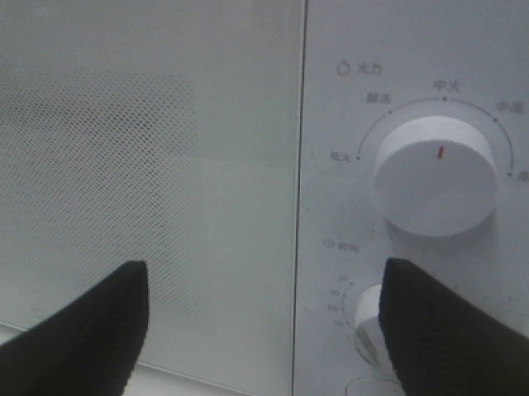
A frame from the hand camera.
Would rotating the camera to the left push the round button seen at (x=436, y=175) further from the centre of view?

Yes

Would turning the camera right swing it away from or toward the round button seen at (x=436, y=175)?

Toward

